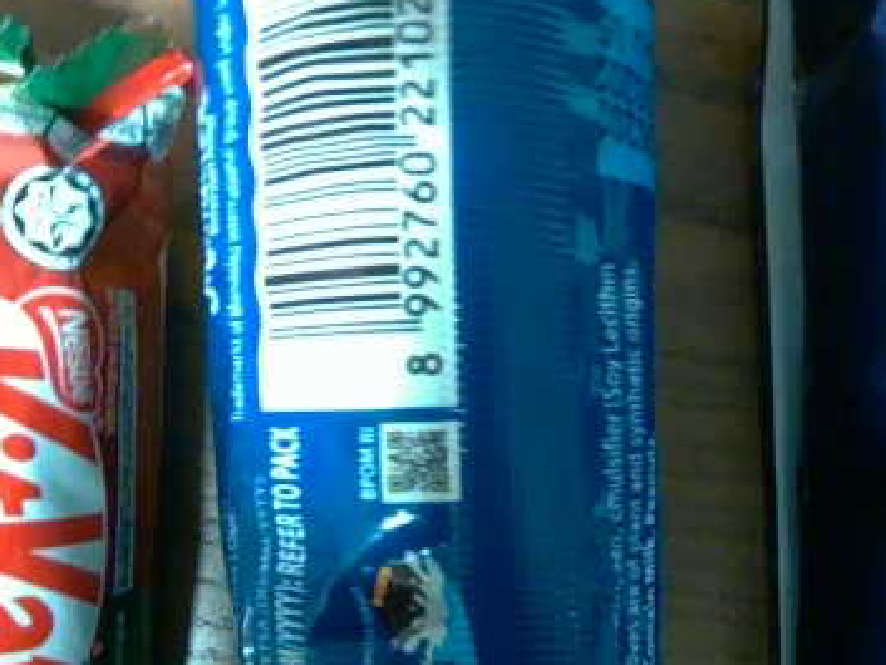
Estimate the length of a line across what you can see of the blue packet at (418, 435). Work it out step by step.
Real size: about 3.7 cm
Endpoints: (216, 439), (653, 432)
Apparent size = sqrt((653 - 216)^2 + (439 - 432)^2) = 437 px
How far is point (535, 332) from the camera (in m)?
0.061
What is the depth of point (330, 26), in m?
0.059
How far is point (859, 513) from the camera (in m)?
0.088
